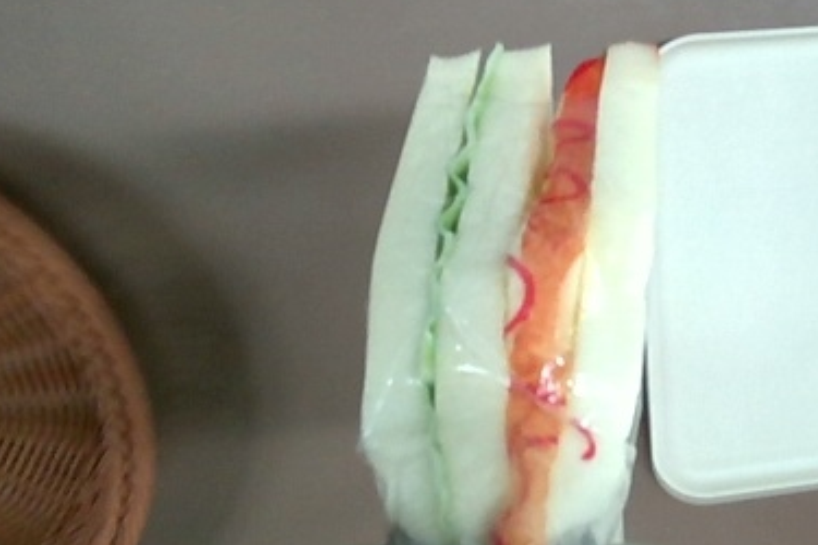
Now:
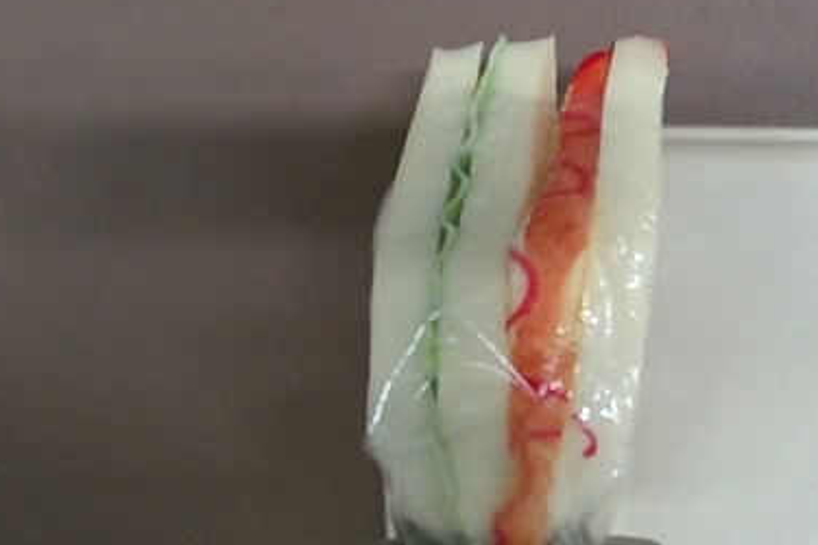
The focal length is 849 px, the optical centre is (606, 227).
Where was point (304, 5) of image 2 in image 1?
out of view
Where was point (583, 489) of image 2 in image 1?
moved
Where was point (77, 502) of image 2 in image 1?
hidden
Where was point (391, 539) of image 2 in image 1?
on the gripper
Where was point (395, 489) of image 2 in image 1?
on the gripper
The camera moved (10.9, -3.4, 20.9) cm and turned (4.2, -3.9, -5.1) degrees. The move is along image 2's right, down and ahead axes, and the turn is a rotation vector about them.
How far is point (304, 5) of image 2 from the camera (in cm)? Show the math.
In image 1: out of view, so can't triangulate
Depth ≈ 22.5 cm
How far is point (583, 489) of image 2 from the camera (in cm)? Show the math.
In image 1: it moved, so can't triangulate
Depth ≈ 13.5 cm
